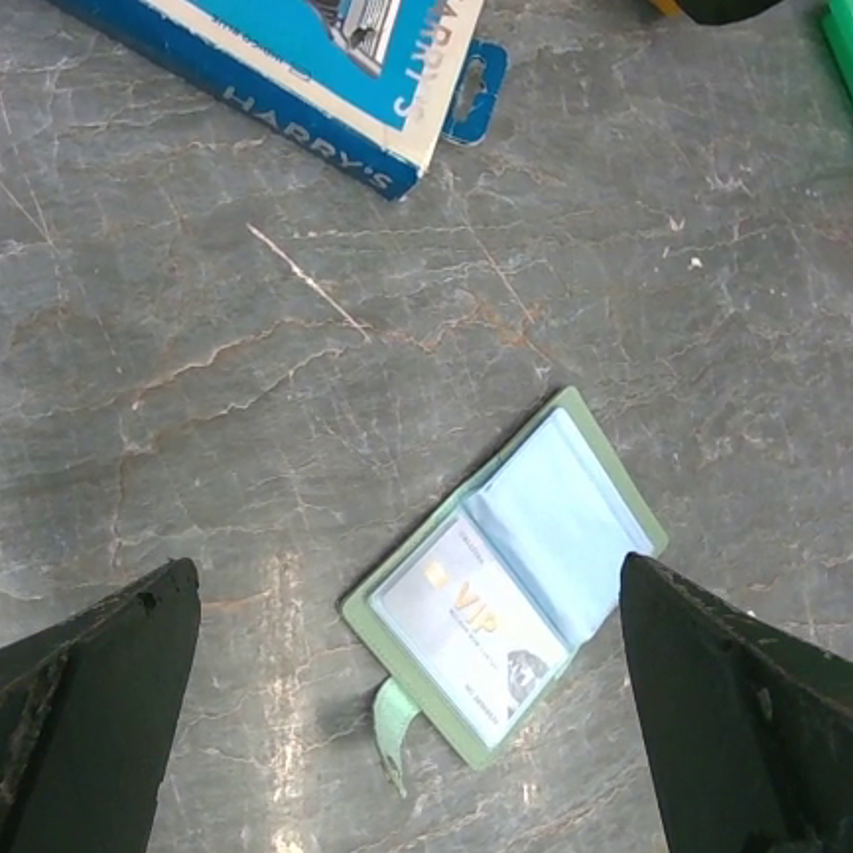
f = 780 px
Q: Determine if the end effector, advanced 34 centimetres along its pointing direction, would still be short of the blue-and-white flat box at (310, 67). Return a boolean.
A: False
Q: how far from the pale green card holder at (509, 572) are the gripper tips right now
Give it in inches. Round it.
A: 8
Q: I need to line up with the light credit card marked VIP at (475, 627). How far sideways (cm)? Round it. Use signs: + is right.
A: 3
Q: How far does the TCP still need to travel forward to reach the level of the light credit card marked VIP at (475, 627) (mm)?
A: 90
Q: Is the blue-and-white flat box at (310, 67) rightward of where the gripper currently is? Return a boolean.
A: False
